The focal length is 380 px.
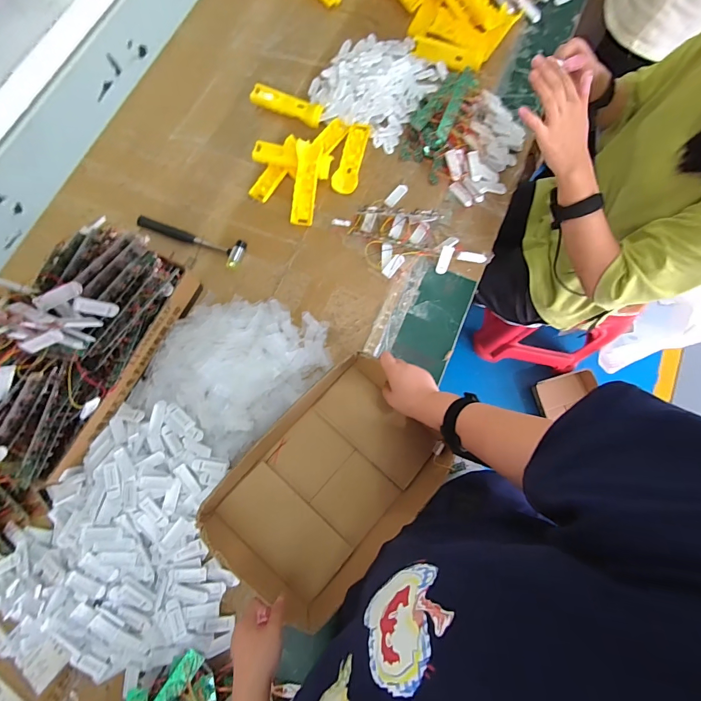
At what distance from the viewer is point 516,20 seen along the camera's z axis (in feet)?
2.968

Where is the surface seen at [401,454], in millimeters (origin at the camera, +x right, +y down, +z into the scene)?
(91, 181, 663)

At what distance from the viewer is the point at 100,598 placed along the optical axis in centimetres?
59.6

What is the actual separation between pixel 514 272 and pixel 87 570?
3.415 feet

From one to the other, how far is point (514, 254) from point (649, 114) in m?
0.351

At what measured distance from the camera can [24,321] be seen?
515mm

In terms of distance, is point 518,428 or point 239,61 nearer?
point 518,428

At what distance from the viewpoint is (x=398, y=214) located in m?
0.765

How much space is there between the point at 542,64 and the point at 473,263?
1.074ft

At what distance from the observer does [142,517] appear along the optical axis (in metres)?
0.628

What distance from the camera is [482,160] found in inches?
31.33

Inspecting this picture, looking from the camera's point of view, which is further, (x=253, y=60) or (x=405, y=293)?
(x=253, y=60)

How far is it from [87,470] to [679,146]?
3.718 feet

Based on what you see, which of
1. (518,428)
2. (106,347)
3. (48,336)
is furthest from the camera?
(106,347)

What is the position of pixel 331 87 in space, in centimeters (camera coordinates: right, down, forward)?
(-4.2, -58.5, 83.2)

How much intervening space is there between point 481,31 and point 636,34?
1.285 feet

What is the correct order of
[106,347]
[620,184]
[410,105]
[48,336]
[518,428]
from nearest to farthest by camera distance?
[518,428], [48,336], [106,347], [620,184], [410,105]

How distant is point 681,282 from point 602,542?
595 millimetres

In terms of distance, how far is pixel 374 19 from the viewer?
91.8 cm

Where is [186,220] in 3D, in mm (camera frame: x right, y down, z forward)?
(-343, -273, 794)

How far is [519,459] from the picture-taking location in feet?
1.336

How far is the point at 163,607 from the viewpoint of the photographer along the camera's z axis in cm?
60.9

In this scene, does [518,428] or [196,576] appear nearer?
[518,428]
